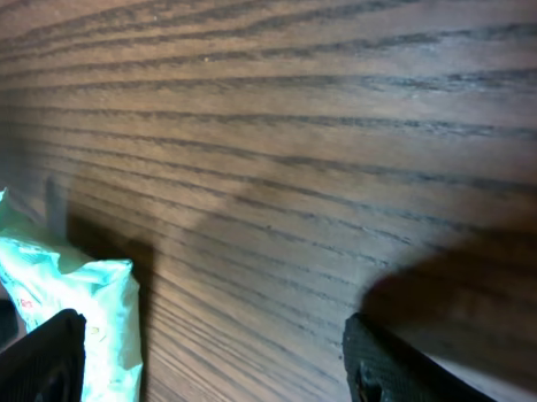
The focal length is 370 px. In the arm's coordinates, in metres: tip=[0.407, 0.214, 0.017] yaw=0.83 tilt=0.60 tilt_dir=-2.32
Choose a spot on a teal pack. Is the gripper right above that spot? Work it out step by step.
Teal pack: pixel (105, 300)
Where the gripper would land: (268, 282)
Gap right in the picture ≈ -0.054 m
Gap up in the picture ≈ -0.020 m
Picture right, in the arm's axes = (cos(yaw), sin(yaw)) = (cos(0.83), sin(0.83)) = (0.675, 0.738)
Picture up, in the arm's axes = (-sin(yaw), cos(yaw)) = (-0.738, 0.675)
Move = gap right × picture right + gap up × picture up = -0.054 × (0.675, 0.738) + (-0.020) × (-0.738, 0.675) = (-0.022, -0.053) m
New position = tip + move = (0.407, 0.214) + (-0.022, -0.053) = (0.385, 0.161) m
Length of the move = √((-0.022)² + (-0.053)²) = 0.057 m
Lined up (within 0.02 m)? 0.057 ≥ 0.02, so no
